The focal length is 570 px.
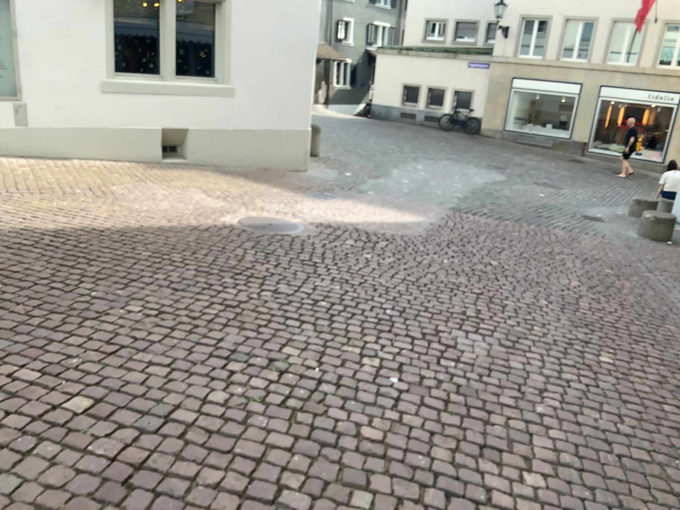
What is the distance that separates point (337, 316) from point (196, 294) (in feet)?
3.24

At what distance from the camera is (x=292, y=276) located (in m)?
4.65

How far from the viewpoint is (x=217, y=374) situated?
2854 mm

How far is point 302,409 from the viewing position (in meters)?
2.65

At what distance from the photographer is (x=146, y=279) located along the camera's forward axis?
4141 millimetres

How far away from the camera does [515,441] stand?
265 centimetres

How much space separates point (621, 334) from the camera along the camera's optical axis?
441 cm

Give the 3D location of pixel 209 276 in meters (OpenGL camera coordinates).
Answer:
(-0.96, -0.16, -4.38)

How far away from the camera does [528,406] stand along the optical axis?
300 cm

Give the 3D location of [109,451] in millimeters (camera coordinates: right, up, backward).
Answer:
(-855, -744, -2154)

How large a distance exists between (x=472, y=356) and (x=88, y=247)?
3.21 metres

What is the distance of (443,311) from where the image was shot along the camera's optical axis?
14.1 ft

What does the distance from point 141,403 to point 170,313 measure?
111 centimetres

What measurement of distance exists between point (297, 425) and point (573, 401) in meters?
1.61

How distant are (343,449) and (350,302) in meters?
1.88

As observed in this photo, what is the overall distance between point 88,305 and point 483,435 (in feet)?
7.99

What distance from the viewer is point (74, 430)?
7.38 feet

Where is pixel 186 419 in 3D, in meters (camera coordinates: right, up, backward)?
(-0.63, -0.70, -2.43)
